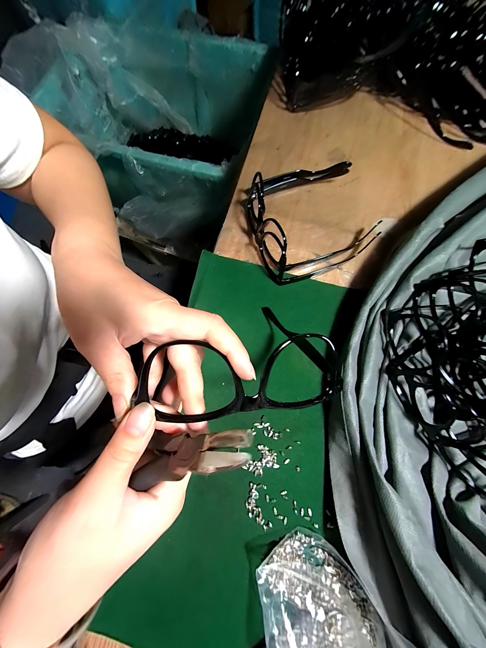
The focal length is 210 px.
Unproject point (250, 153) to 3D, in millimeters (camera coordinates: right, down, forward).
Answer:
(13, -279, 350)

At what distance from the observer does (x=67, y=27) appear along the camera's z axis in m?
0.586

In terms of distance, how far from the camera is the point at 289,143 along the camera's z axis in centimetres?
35.6

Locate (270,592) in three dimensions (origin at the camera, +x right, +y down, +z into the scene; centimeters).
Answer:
(2.7, 25.7, 20.5)

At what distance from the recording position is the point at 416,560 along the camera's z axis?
0.553ft

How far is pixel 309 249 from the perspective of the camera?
0.309 meters

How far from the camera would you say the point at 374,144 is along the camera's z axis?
0.354 meters

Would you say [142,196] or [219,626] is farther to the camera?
[142,196]

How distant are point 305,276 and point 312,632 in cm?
35.9

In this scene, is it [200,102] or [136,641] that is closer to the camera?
[136,641]

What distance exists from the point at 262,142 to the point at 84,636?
0.662 metres

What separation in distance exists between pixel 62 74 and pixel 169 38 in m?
0.323

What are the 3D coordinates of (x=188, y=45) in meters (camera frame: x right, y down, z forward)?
(-0.154, -0.792, 0.607)

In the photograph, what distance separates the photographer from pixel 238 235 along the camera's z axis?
1.044 feet

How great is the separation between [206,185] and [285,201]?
0.287 metres

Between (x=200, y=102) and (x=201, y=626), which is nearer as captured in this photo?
(x=201, y=626)

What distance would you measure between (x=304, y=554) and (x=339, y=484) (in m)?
0.077

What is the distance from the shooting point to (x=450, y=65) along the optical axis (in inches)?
13.04

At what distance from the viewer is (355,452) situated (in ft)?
0.708

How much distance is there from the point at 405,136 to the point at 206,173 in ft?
1.261

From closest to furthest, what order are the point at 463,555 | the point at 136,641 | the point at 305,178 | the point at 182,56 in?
1. the point at 463,555
2. the point at 136,641
3. the point at 305,178
4. the point at 182,56

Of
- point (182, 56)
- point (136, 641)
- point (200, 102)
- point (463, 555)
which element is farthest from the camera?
point (200, 102)

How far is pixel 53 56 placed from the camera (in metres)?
0.594
